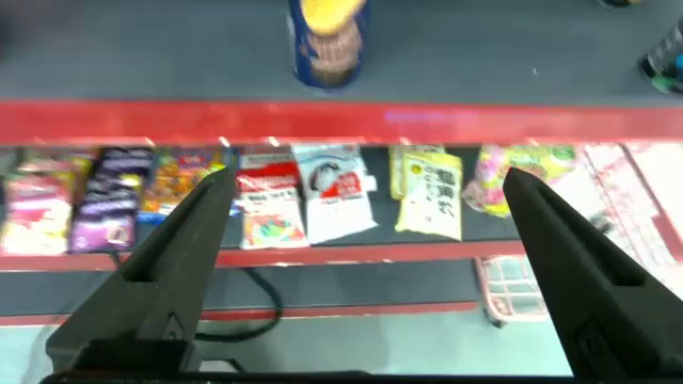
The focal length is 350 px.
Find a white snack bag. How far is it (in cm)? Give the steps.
Position in the image: (331, 165)
Opposite edges: (306, 198), (364, 188)
Apparent span = sqrt((364 - 306)^2 + (198 - 188)^2) = 59 px
True span: about 11.7 cm
Depth = focal length * true span / apparent span = 350 * 11.7 / 59 = 69.4 cm
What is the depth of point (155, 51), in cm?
33.2
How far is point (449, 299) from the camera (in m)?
1.063
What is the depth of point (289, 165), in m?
0.709
